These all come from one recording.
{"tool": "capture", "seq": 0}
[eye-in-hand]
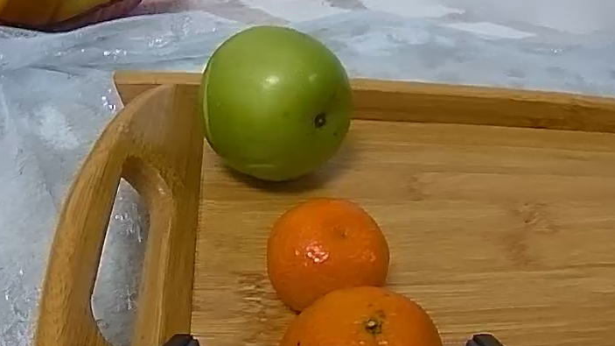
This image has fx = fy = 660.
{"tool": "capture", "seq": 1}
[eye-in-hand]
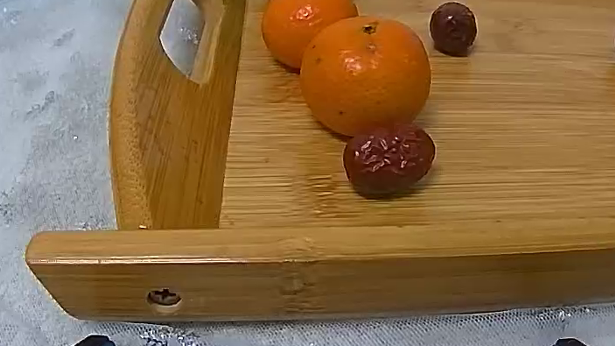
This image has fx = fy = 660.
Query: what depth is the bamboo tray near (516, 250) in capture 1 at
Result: It's about 0.15 metres away.
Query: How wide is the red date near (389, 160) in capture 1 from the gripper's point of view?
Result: roughly 0.02 metres
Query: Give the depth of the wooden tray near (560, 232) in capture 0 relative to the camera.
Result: 0.25 metres, roughly.
